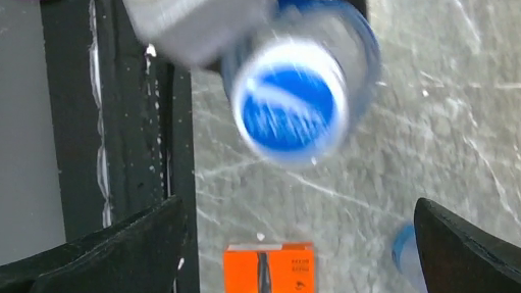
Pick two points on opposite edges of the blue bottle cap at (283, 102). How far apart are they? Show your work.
Physical size ≈ 3.0 cm
Opposite edges: (231, 102), (347, 102)
Size in the image = 347 − 231 = 116 px
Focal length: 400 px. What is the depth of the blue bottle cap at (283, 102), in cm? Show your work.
Distance from the camera = focal length × physical size ÷ size in the image = 400 × 3.0 ÷ 116 = 10.3 cm
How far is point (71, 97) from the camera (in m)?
0.430
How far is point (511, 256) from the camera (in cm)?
8.9
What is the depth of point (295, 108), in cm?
10.2
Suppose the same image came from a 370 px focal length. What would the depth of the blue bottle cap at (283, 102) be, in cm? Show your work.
Distance from the camera = focal length × physical size ÷ size in the image = 370 × 3.0 ÷ 116 = 9.6 cm
